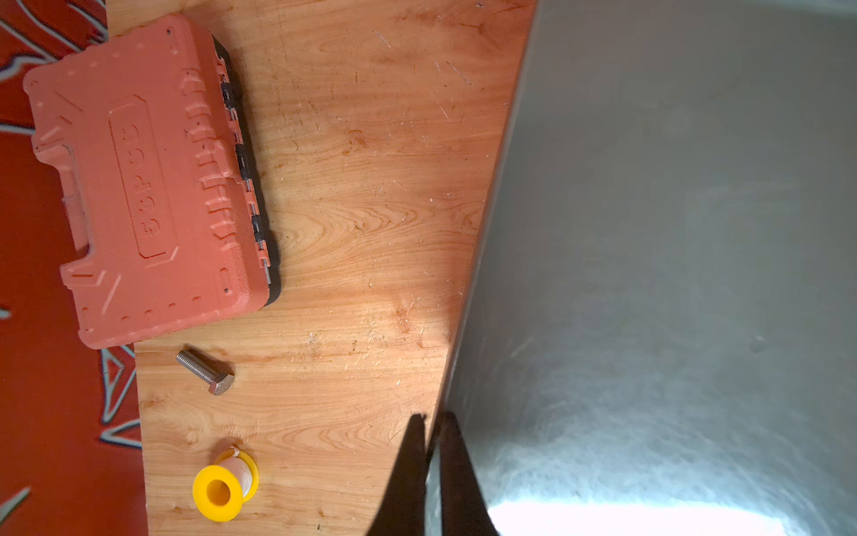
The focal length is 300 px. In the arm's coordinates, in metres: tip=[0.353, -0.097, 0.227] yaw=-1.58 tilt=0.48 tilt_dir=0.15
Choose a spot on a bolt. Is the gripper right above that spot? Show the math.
Bolt: pixel (218, 380)
Going straight down, the gripper lands at: (449, 314)
Gap right in the image: about -0.246 m
Gap up in the image: about -0.066 m
Image right, in the arm's axes = (cos(yaw), sin(yaw)) = (cos(-1.58), sin(-1.58)) = (-0.009, -1.000)
Image up, in the arm's axes = (-sin(yaw), cos(yaw)) = (1.000, -0.009)
Move = gap right * image right + gap up * image up = -0.246 * (-0.009, -1.000) + (-0.066) * (1.000, -0.009) = (-0.064, 0.247) m
New position = tip + move = (0.353, -0.097) + (-0.064, 0.247) = (0.289, 0.150) m
Length of the move = sqrt((-0.064)^2 + 0.247^2) = 0.255 m
Lined up (within 0.02 m)? 0.255 >= 0.02, so no
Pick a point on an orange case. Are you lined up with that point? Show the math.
Orange case: pixel (138, 135)
Going straight down, the gripper lands at: (449, 314)
Gap right in the image: about -0.282 m
Gap up in the image: about 0.161 m
Image right, in the arm's axes = (cos(yaw), sin(yaw)) = (cos(-1.58), sin(-1.58)) = (-0.009, -1.000)
Image up, in the arm's axes = (-sin(yaw), cos(yaw)) = (1.000, -0.009)
Move = gap right * image right + gap up * image up = -0.282 * (-0.009, -1.000) + 0.161 * (1.000, -0.009) = (0.164, 0.281) m
New position = tip + move = (0.353, -0.097) + (0.164, 0.281) = (0.517, 0.184) m
Length of the move = sqrt(0.164^2 + 0.281^2) = 0.325 m
Lined up (within 0.02 m)? 0.325 >= 0.02, so no
